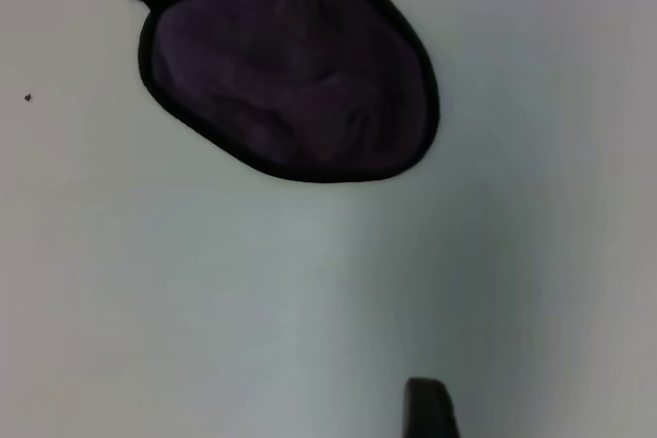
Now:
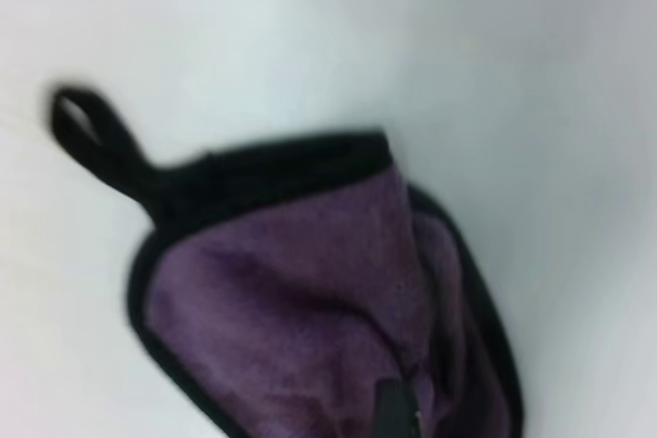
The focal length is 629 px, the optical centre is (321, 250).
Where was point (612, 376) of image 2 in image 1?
[497, 37]
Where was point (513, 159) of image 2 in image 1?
out of view
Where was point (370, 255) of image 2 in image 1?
out of view
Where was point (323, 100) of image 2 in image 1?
out of view
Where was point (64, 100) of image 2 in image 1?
out of view
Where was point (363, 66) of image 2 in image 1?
out of view
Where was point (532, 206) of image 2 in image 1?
out of view
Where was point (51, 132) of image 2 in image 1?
out of view
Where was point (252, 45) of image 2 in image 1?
out of view
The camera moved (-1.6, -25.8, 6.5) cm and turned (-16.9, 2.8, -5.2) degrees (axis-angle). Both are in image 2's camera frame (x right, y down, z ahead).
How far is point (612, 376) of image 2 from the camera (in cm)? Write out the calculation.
Same point in image 1: (497, 37)
Lens distortion: small
Corrected for the turn = (497, 37) rotated by (16.9, -2.8, 5.2) degrees = (519, -175)
Shift in y = -175 − 376 = -551 px
Pixels from centre = -175 − 250 = -425 px
Depth = (focal length × move down − pixels from centre × move ahead) ÷ shift = (629 × (-25.8) − (-425) × 6.5) ÷ (-551) = (-16228.2 − (-2762.5)) ÷ (-551) = -13465.7 ÷ (-551) = 24.4 cm
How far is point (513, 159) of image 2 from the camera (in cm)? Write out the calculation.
Same point in image 1: out of view, so can't triangulate
Depth by eye ≈ 21.3 cm
